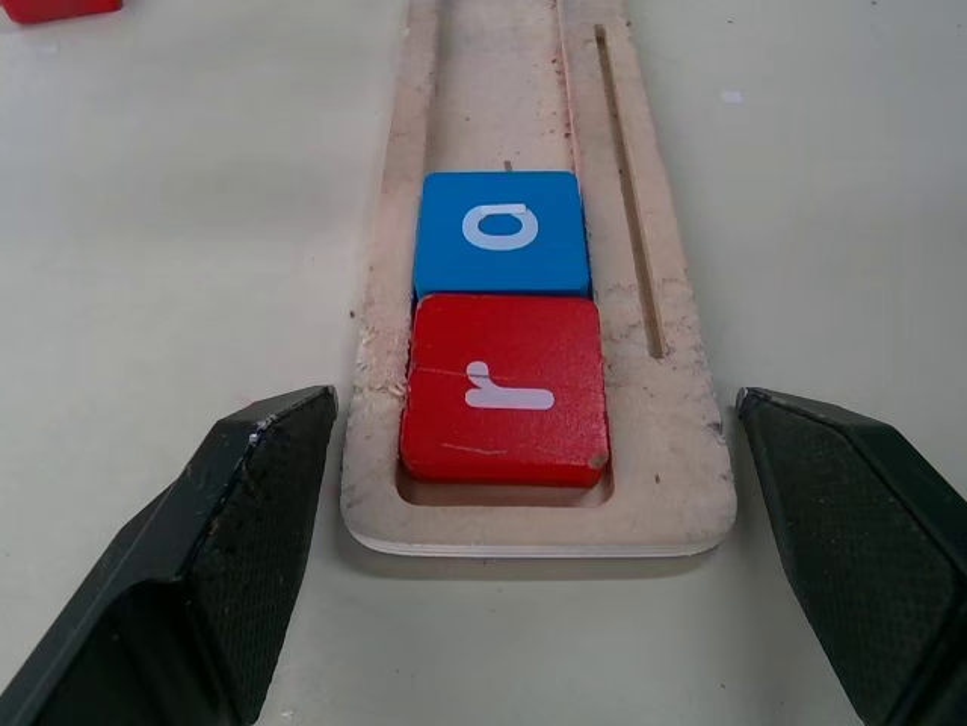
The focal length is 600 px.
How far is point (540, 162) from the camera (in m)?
0.124
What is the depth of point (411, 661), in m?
0.079
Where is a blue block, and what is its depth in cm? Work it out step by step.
Location: (499, 230)
Opposite edges: (417, 234), (583, 233)
Apparent size = √((583 - 417)² + (234 - 233)²) = 166 px
True size ≈ 2.9 cm
Distance from the camera = focal length · true size / apparent size = 600 · 2.9 / 166 = 10.5 cm
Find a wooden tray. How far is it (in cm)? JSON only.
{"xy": [508, 83], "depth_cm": 13.9}
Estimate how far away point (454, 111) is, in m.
0.133
